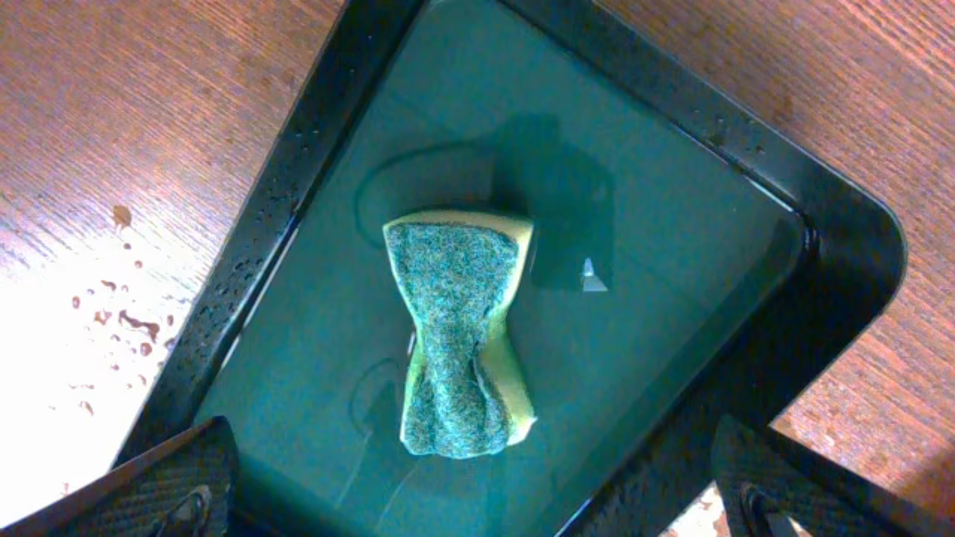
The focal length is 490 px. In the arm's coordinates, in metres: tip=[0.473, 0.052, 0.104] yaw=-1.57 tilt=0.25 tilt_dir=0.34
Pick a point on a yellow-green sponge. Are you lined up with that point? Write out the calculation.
Yellow-green sponge: pixel (455, 248)
Spot straight below the gripper: (495, 311)
Offset right in the image ≈ -0.014 m
Offset up in the image ≈ 0.023 m
Image right, in the arm's axes = (cos(yaw), sin(yaw)) = (cos(-1.57), sin(-1.57)) = (0.001, -1.000)
Image up, in the arm's axes = (-sin(yaw), cos(yaw)) = (1.000, 0.001)
Move = offset right × image right + offset up × image up = -0.014 × (0.001, -1.000) + 0.023 × (1.000, 0.001) = (0.023, 0.014) m
Target = tip + move = (0.473, 0.052) + (0.023, 0.014) = (0.496, 0.066) m
Distance to move = √(0.023² + 0.014²) = 0.027 m
Lined up (within 0.02 m)? 0.027 ≥ 0.02, so no
